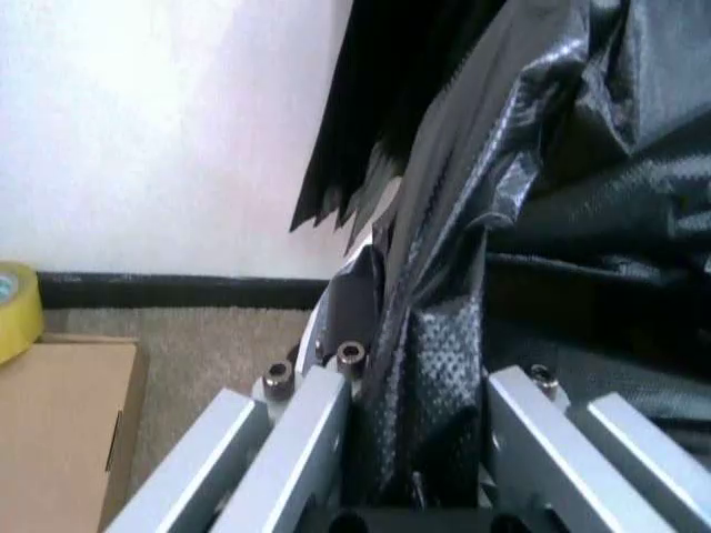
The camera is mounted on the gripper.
Question: Need depth of the spot at (276, 209) from the camera. No need to be exact.
Answer: 467 millimetres.

Question: For this photo, is the spot at (40, 339) or the spot at (422, 441) closer to the camera?
Answer: The spot at (422, 441).

Question: Compare the depth of the spot at (23, 37) and the spot at (44, 240). Which is farther?
Answer: The spot at (44, 240).

Question: What's the straight distance from the spot at (223, 478) over to the spot at (511, 431)? No need to be exact.
Answer: 61 millimetres.

